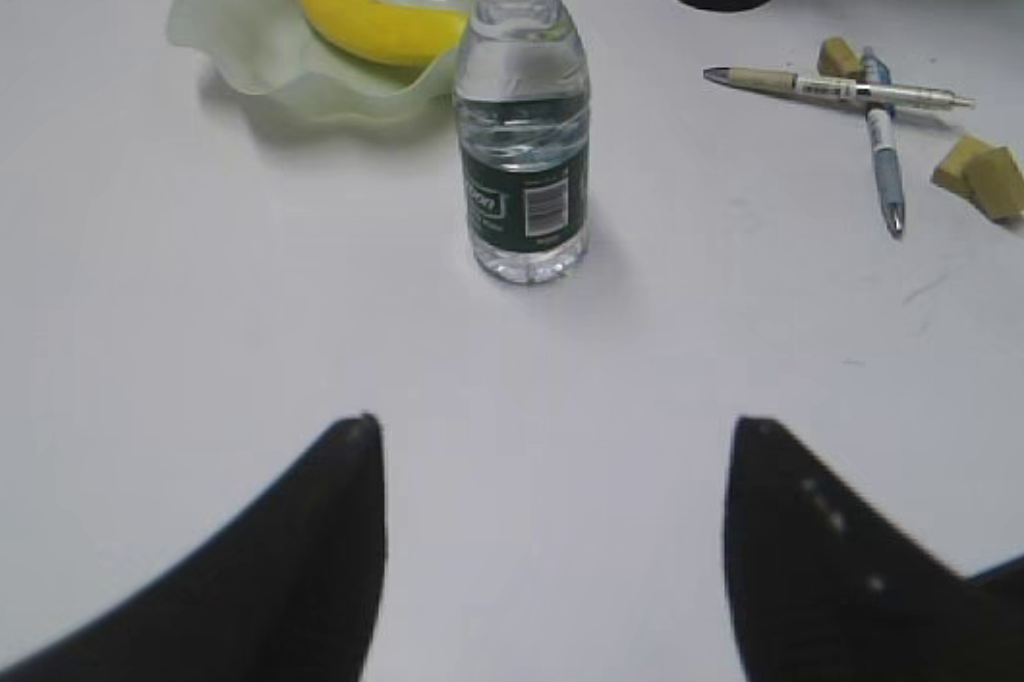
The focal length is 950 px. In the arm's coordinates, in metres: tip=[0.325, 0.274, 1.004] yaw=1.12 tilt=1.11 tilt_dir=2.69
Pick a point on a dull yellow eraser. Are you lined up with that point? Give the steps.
Dull yellow eraser: pixel (949, 172)
Spot straight below the gripper: below the picture
Gap right in the picture ≈ 0.205 m
Gap up in the picture ≈ 0.293 m
Picture right, in the arm's axes = (cos(yaw), sin(yaw)) = (cos(1.12), sin(1.12)) = (0.436, 0.900)
Picture up, in the arm's axes = (-sin(yaw), cos(yaw)) = (-0.900, 0.436)
Move = gap right × picture right + gap up × picture up = 0.205 × (0.436, 0.900) + 0.293 × (-0.900, 0.436) = (-0.174, 0.312) m
Target = tip + move = (0.325, 0.274) + (-0.174, 0.312) = (0.151, 0.586) m
Length of the move = √((-0.174)² + 0.312²) = 0.357 m
Lined up (within 0.02 m)? 0.357 ≥ 0.02, so no
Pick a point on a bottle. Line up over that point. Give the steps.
Bottle: pixel (520, 72)
Spot straight below the gripper: below the picture
Gap right in the picture ≈ -0.009 m
Gap up in the picture ≈ 0.240 m
Picture right, in the arm's axes = (cos(yaw), sin(yaw)) = (cos(1.12), sin(1.12)) = (0.436, 0.900)
Picture up, in the arm's axes = (-sin(yaw), cos(yaw)) = (-0.900, 0.436)
Move = gap right × picture right + gap up × picture up = -0.009 × (0.436, 0.900) + 0.240 × (-0.900, 0.436) = (-0.220, 0.097) m
Target = tip + move = (0.325, 0.274) + (-0.220, 0.097) = (0.105, 0.371) m
Length of the move = √((-0.220)² + 0.097²) = 0.240 m
Lined up before moving (within 0.02 m)? 0.240 ≥ 0.02, so no
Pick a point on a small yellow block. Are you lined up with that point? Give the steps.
Small yellow block: pixel (997, 182)
Spot straight below the gripper: below the picture
Gap right in the picture ≈ 0.219 m
Gap up in the picture ≈ 0.274 m
Picture right, in the arm's axes = (cos(yaw), sin(yaw)) = (cos(1.12), sin(1.12)) = (0.436, 0.900)
Picture up, in the arm's axes = (-sin(yaw), cos(yaw)) = (-0.900, 0.436)
Move = gap right × picture right + gap up × picture up = 0.219 × (0.436, 0.900) + 0.274 × (-0.900, 0.436) = (-0.151, 0.317) m
Target = tip + move = (0.325, 0.274) + (-0.151, 0.317) = (0.174, 0.591) m
Length of the move = √((-0.151)² + 0.317²) = 0.351 m
Lined up (within 0.02 m)? 0.351 ≥ 0.02, so no
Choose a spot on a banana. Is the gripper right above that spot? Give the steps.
Banana: pixel (391, 33)
Spot straight below the gripper: below the picture
Gap right in the picture ≈ -0.085 m
Gap up in the picture ≈ 0.390 m
Picture right, in the arm's axes = (cos(yaw), sin(yaw)) = (cos(1.12), sin(1.12)) = (0.436, 0.900)
Picture up, in the arm's axes = (-sin(yaw), cos(yaw)) = (-0.900, 0.436)
Move = gap right × picture right + gap up × picture up = -0.085 × (0.436, 0.900) + 0.390 × (-0.900, 0.436) = (-0.388, 0.094) m
Target = tip + move = (0.325, 0.274) + (-0.388, 0.094) = (-0.063, 0.368) m
Length of the move = √((-0.388)² + 0.094²) = 0.399 m
Lined up (within 0.02 m)? 0.399 ≥ 0.02, so no
